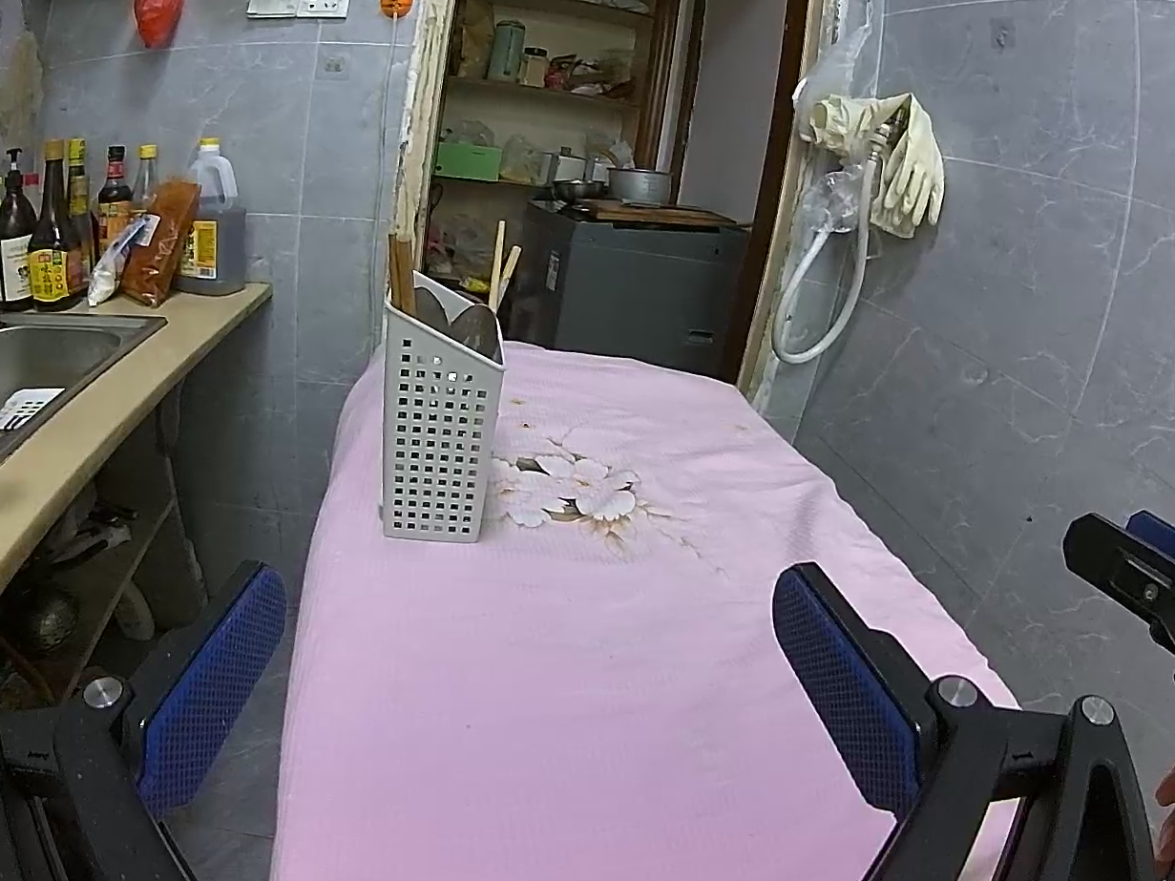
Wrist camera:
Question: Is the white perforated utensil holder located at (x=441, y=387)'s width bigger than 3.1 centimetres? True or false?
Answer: True

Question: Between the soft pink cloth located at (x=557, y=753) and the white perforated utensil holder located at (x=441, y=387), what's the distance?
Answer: 22.2 centimetres

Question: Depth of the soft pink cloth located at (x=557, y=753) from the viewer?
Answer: 25.8 centimetres

